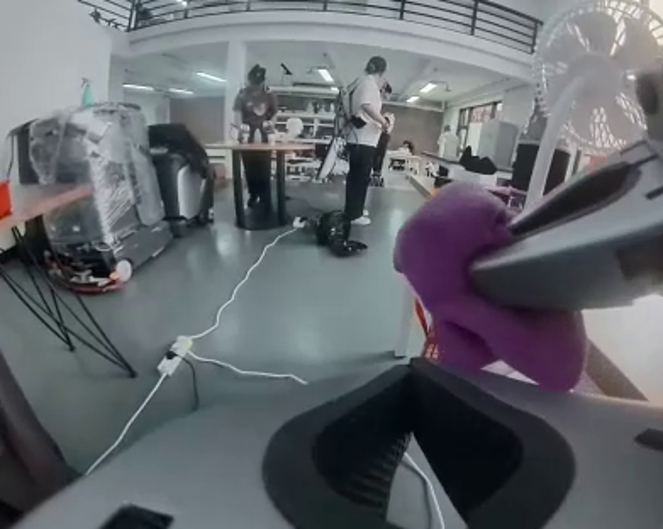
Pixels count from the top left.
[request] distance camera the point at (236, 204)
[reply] 234.0 centimetres.
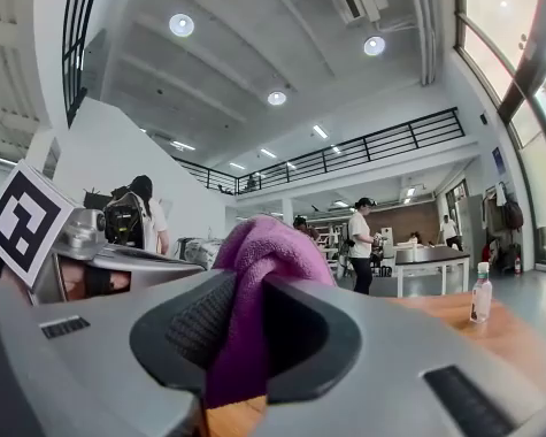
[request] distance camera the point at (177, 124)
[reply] 575.7 centimetres.
